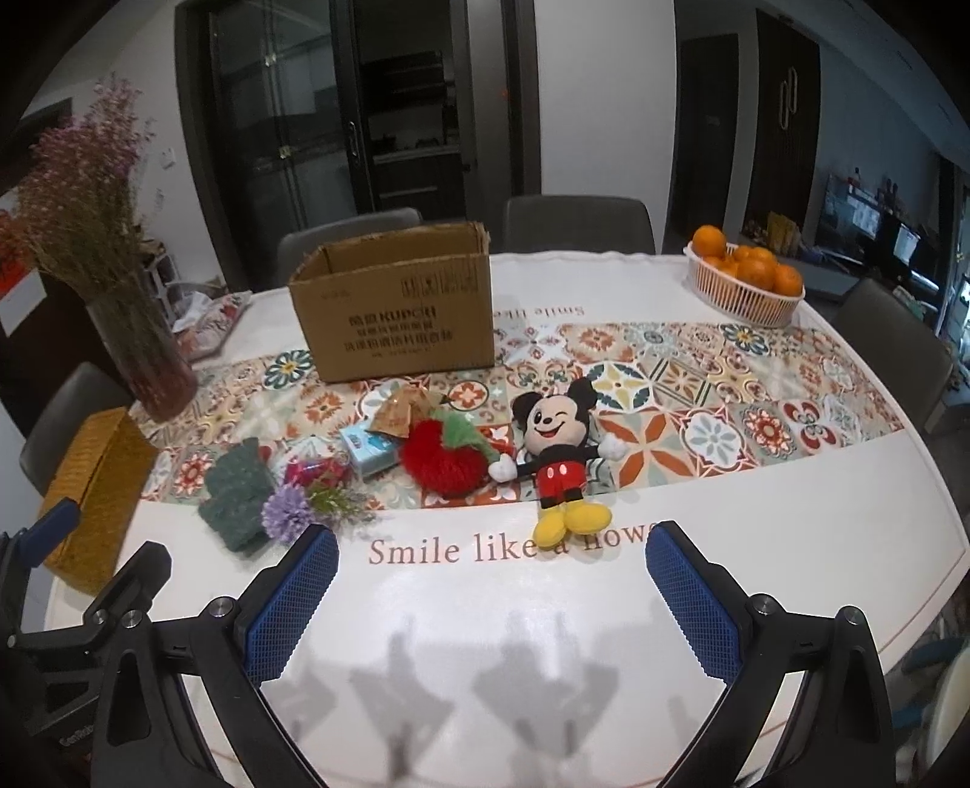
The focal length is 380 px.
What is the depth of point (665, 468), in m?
0.346
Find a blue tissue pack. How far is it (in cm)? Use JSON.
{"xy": [365, 448], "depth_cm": 33.9}
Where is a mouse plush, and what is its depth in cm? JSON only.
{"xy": [558, 448], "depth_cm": 32.5}
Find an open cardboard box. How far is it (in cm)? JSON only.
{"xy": [394, 310], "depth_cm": 39.5}
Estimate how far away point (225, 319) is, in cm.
59.1
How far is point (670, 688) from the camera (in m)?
0.204
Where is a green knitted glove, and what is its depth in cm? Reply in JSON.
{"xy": [234, 494], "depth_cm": 29.9}
